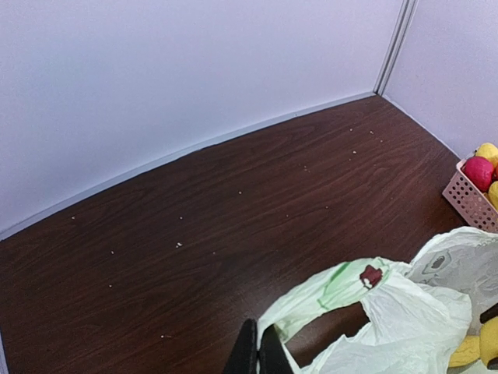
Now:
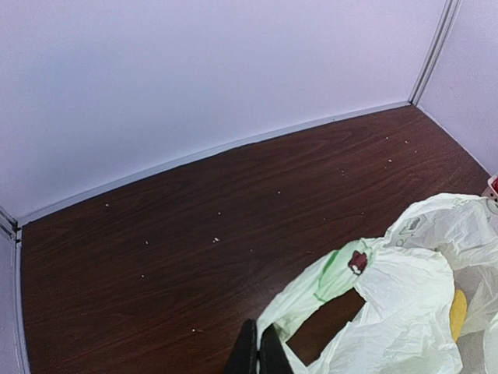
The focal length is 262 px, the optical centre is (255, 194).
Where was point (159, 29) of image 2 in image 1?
[110, 38]
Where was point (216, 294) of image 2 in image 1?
[182, 299]
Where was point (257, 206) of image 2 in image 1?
[218, 207]
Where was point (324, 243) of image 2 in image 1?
[287, 240]
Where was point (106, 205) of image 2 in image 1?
[73, 218]
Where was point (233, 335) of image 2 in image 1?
[201, 339]
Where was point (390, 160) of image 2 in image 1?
[354, 152]
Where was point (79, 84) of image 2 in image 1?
[37, 100]
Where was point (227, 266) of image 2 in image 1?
[191, 270]
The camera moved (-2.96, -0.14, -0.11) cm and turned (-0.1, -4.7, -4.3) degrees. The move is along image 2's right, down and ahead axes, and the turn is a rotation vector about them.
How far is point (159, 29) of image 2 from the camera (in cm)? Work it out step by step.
Same point in image 1: (110, 38)
Lens distortion: too large to triangulate
Estimated depth ≈ 31.3 cm
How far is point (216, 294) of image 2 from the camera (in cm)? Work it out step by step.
Same point in image 1: (182, 299)
Lens distortion: too large to triangulate
Estimated depth ≈ 33.9 cm
